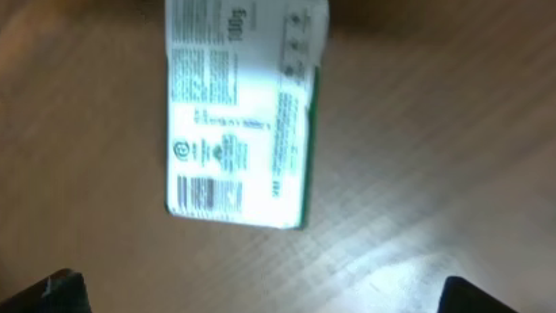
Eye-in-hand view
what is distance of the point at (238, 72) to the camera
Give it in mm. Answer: 153
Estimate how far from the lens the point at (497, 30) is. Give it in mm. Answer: 172
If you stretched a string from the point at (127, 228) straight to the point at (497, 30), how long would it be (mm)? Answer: 180
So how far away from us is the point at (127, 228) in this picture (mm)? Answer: 207
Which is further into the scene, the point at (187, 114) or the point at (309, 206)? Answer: point at (309, 206)
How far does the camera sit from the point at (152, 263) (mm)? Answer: 211
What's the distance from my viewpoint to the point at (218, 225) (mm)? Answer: 203
